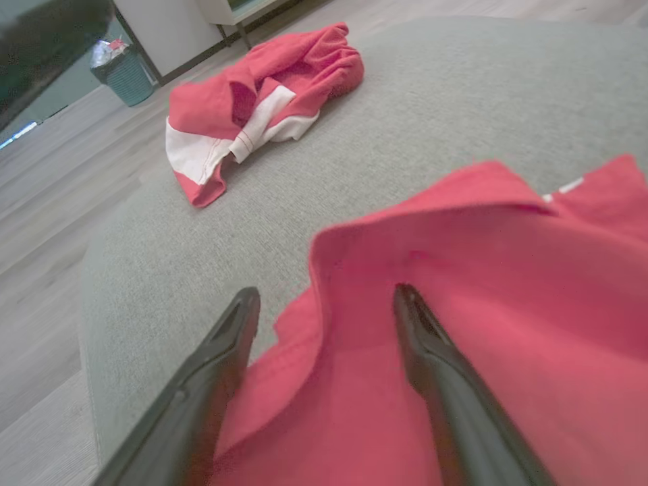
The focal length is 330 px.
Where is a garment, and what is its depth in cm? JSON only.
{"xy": [254, 106], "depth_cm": 25.9}
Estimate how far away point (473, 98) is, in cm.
21.5
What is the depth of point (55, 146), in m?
1.952
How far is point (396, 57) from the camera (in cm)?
30.6
